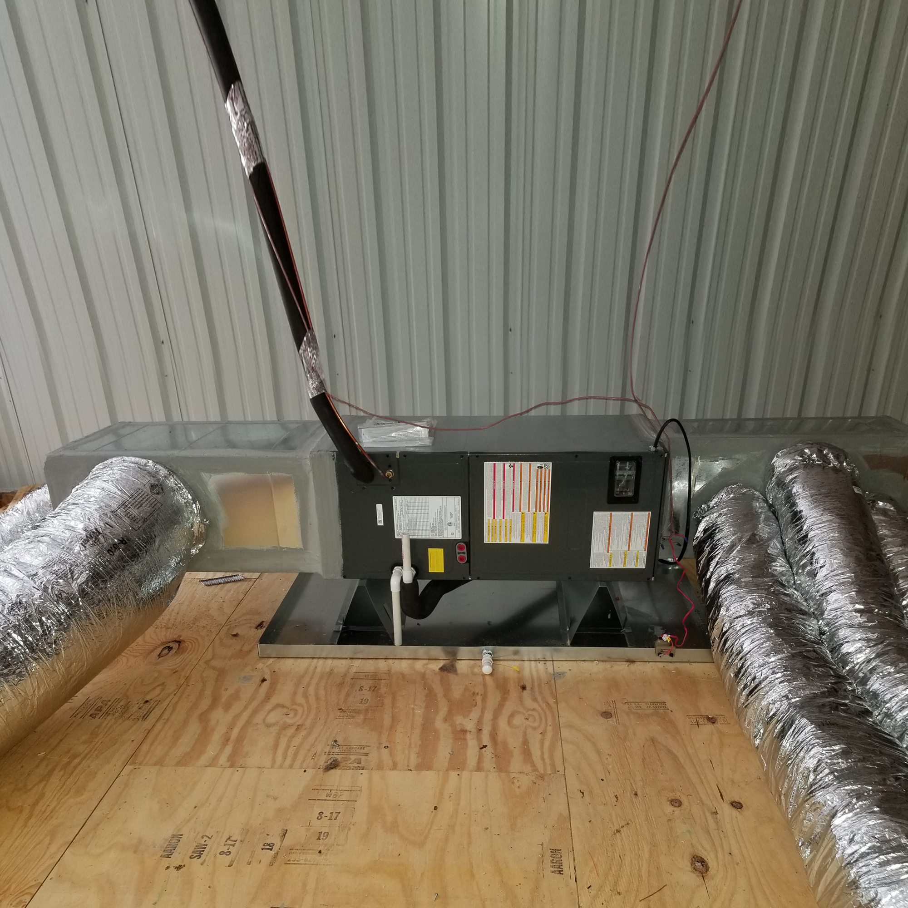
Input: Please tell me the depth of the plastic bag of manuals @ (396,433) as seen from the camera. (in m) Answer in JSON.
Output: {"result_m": 2.5}
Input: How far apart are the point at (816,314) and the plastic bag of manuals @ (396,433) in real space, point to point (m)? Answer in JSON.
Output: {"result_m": 2.4}
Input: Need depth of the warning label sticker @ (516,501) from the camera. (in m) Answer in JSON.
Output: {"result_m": 2.4}
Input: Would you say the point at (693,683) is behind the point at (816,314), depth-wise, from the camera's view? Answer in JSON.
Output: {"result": false}
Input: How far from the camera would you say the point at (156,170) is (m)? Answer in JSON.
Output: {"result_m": 3.3}
